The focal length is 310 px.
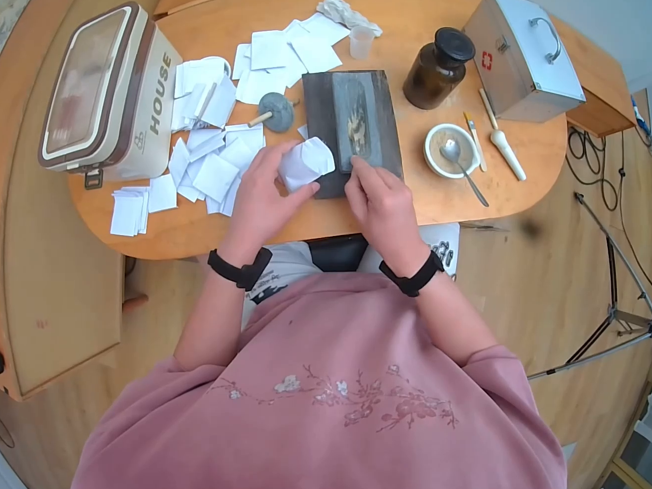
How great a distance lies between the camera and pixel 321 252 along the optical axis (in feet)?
2.333

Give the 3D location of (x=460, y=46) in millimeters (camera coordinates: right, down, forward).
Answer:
(193, -284, 336)

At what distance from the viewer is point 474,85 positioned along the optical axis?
50.0cm

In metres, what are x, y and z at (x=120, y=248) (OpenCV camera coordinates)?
(-0.402, 0.000, 0.499)

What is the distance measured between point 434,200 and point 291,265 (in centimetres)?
31.6

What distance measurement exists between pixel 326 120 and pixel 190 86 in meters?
0.253

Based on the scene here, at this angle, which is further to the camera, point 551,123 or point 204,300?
point 551,123

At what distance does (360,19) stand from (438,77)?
227 mm

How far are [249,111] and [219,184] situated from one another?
159 mm

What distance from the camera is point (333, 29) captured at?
1.617ft

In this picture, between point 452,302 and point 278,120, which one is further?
point 278,120

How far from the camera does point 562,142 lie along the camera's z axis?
0.507 metres

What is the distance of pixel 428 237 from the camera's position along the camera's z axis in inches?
22.59

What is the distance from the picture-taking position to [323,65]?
1.641 feet

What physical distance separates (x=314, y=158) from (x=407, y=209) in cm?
14.9

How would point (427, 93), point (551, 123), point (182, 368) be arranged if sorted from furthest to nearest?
point (551, 123), point (427, 93), point (182, 368)

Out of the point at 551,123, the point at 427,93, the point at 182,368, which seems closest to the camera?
the point at 182,368

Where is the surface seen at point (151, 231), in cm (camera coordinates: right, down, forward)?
(-32.5, -3.0, 50.5)

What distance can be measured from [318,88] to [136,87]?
0.970 ft

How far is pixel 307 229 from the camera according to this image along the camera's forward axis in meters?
0.534

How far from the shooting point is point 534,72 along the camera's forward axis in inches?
13.95

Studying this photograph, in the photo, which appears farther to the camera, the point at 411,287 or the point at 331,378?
the point at 411,287

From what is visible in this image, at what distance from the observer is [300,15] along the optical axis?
19.33 inches
